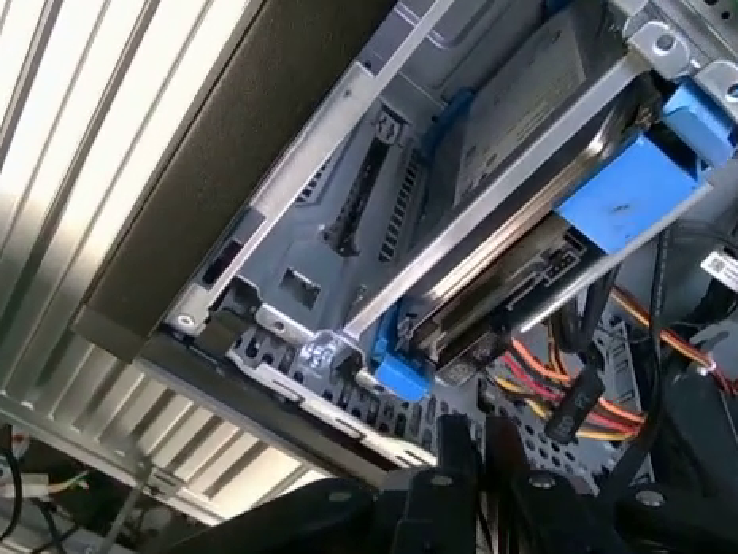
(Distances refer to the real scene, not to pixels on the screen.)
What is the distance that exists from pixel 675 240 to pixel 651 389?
0.08 m

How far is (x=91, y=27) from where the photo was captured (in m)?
0.31

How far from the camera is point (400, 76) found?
294 mm

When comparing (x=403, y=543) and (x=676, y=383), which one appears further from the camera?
(x=676, y=383)

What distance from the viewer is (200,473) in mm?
543

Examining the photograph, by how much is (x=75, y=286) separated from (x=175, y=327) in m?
0.28

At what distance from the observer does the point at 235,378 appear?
0.19 meters

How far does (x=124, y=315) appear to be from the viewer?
172 millimetres

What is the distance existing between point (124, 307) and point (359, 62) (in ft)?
0.30

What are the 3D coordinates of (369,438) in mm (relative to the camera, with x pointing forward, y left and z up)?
(194, 0, -49)

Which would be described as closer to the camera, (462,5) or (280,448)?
(280,448)

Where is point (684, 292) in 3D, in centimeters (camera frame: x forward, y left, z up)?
(33.0, -17.3, -0.9)

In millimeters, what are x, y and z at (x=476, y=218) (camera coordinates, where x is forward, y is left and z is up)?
(156, -27, 15)

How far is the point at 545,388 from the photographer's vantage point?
199 mm

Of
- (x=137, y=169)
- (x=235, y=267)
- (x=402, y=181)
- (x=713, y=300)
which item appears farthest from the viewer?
(x=137, y=169)

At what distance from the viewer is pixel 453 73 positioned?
289 mm

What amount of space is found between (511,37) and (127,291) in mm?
199

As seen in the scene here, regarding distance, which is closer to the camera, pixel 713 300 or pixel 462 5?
pixel 462 5

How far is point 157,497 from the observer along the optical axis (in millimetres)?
579

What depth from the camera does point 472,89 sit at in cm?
29.2

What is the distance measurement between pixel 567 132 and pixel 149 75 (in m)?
0.25

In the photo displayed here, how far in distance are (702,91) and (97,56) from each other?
0.969ft

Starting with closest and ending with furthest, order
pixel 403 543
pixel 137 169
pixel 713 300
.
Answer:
pixel 403 543
pixel 713 300
pixel 137 169
